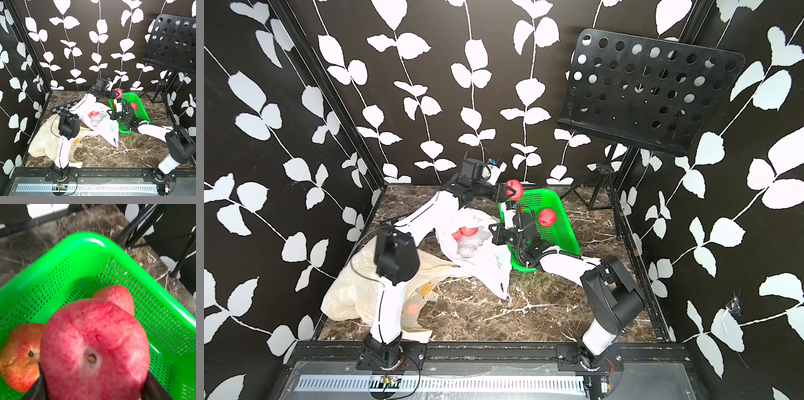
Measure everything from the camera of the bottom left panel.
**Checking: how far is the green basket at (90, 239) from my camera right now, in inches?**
8.9 in.

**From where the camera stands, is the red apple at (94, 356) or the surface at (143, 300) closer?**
The red apple at (94, 356).

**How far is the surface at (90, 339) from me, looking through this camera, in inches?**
3.2 in.

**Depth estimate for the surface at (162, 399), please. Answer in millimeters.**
67 mm.

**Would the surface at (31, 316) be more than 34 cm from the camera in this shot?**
No.

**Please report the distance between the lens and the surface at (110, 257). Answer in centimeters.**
24.7 cm.

